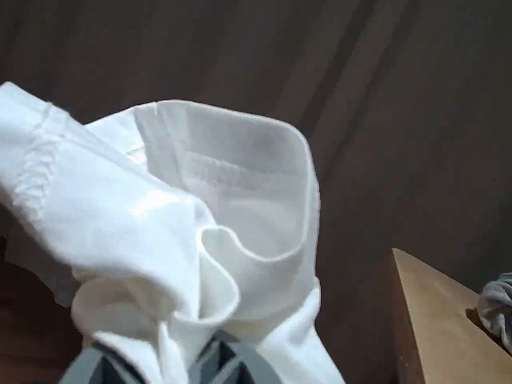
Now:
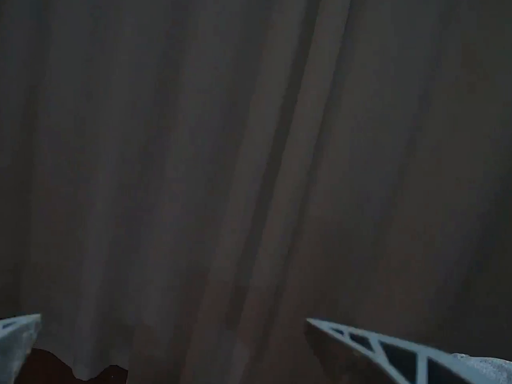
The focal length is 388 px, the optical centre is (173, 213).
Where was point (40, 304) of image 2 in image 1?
hidden
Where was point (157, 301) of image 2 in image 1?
hidden
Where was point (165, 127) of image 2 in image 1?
[205, 58]
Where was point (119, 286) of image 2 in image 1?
hidden
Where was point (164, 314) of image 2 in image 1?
hidden
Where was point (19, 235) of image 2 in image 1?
hidden
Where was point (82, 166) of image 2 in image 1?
[109, 83]
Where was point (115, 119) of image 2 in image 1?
[156, 39]
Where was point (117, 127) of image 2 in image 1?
[156, 47]
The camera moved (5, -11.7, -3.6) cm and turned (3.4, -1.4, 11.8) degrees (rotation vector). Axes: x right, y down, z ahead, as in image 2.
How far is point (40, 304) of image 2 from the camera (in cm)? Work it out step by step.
Match in image 1: hidden, so can't triangulate
Depth ≈ 129.7 cm
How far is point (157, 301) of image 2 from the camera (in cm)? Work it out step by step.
Match in image 1: hidden, so can't triangulate
Depth ≈ 111.2 cm
